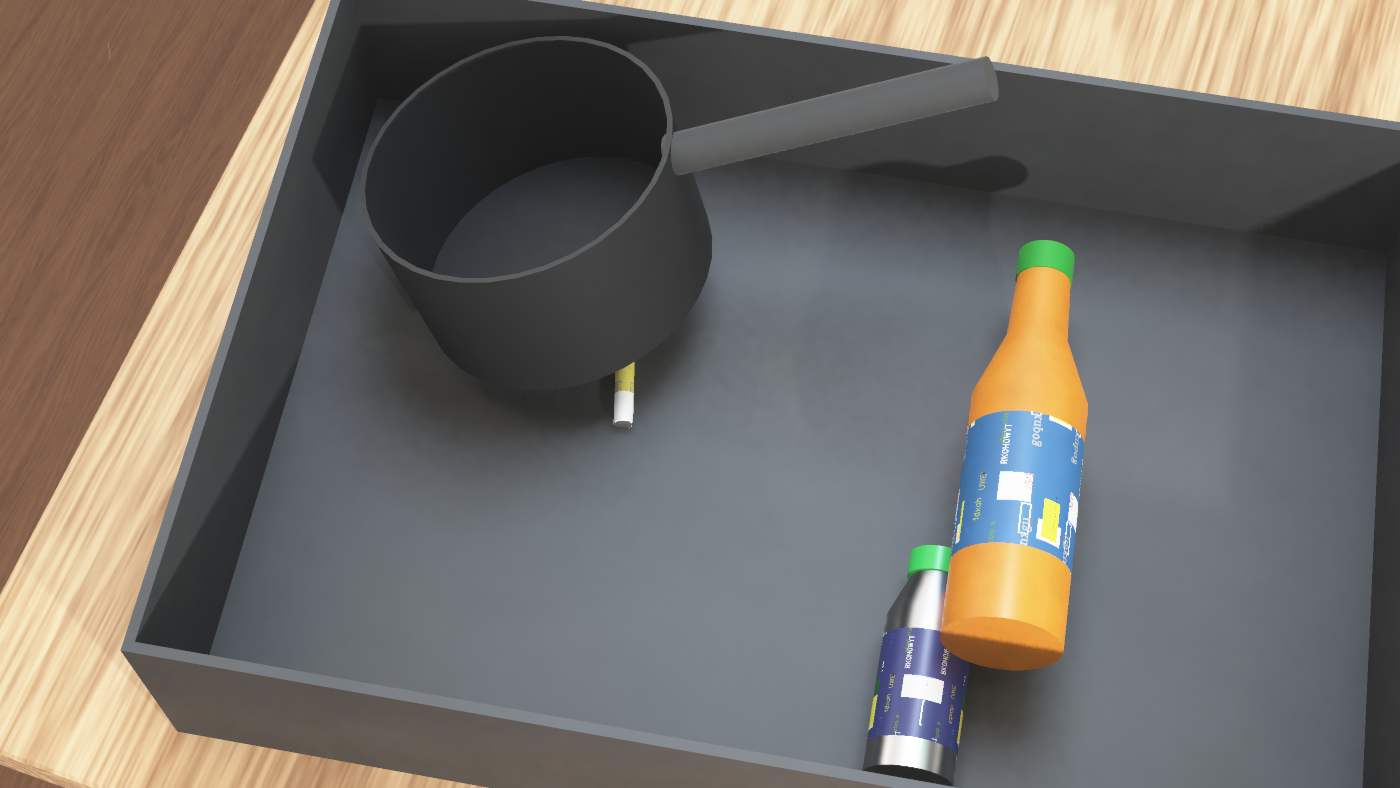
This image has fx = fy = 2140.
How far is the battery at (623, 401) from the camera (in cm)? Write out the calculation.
Actual span ~ 3.4 cm
Edge pixels: (623, 427), (624, 368)
Apparent span = sqrt((624 - 623)**2 + (427 - 368)**2) = 59 px
Depth = focal length * actual span / apparent span = 2140 * 3.4 / 59 = 123.3 cm
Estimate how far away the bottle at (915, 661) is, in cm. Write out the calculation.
Actual span ~ 4.4 cm
Edge pixels: (880, 656), (968, 669)
Apparent span = sqrt((968 - 880)**2 + (669 - 656)**2) = 89 px
Depth = focal length * actual span / apparent span = 2140 * 4.4 / 89 = 105.8 cm
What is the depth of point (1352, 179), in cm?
116.0
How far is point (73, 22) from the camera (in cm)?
232.7
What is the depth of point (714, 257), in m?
1.216
